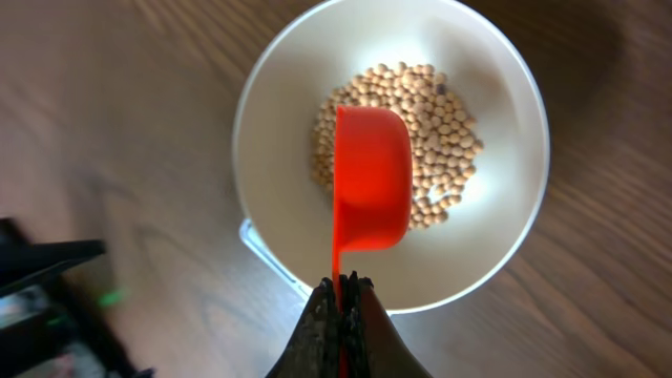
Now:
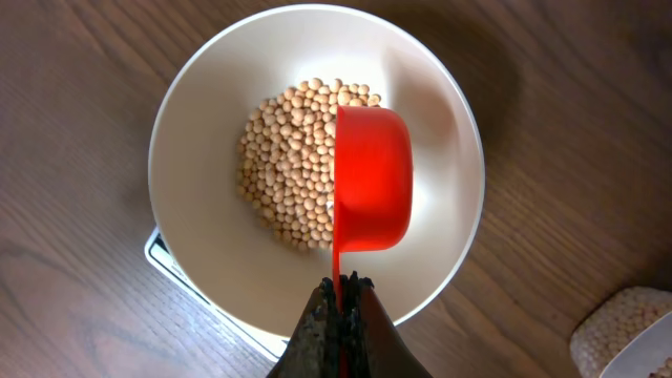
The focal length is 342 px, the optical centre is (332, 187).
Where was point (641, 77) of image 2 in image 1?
out of view
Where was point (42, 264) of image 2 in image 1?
[170, 243]
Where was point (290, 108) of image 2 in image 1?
[357, 95]
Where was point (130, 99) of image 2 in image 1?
[230, 103]
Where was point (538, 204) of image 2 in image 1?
[653, 184]
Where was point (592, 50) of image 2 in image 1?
out of view
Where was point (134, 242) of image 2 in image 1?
[232, 225]
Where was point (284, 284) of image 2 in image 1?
[352, 260]
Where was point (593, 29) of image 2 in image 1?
out of view
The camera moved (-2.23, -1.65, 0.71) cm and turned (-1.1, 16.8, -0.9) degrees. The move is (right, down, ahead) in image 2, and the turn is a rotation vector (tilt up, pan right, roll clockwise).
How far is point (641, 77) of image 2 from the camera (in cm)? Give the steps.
In image 1: out of view, so can't triangulate
Depth by eye ≈ 23.5 cm
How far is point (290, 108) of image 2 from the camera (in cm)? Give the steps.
In image 1: (357, 95)
Lens distortion: small
Without the rotation = (357, 95) rotated by (1.1, -16.8, 0.9) degrees = (257, 85)
Shift in x = 257 - 290 = -33 px
Pixels from centre = 257 - 332 = -75 px
Depth = (focal length × move right - pixels from centre × move ahead) / shift = (342 × (-2.23) - (-75) × 0.71) / (-33) = (-762.66 - (-53.25)) / (-33) = -709.41 / (-33) = 21.5 cm
